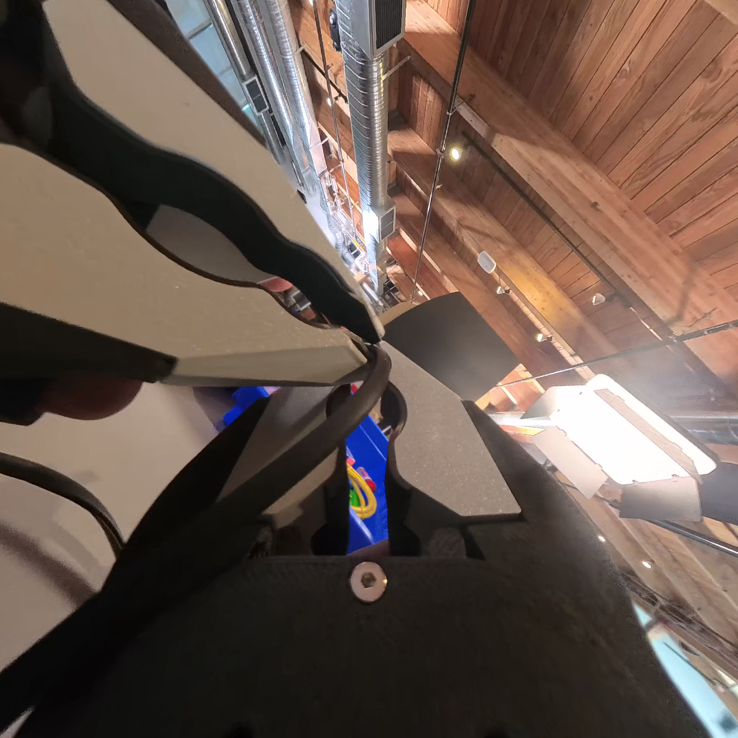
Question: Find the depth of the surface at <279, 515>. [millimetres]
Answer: approx. 64 millimetres

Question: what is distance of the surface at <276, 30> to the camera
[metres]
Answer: approx. 4.009 metres

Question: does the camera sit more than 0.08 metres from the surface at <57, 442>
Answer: yep

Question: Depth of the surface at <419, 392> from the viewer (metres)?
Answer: approx. 0.099 metres

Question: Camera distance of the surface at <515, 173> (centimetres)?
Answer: approx. 306.3 centimetres

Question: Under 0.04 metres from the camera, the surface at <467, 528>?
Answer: nope

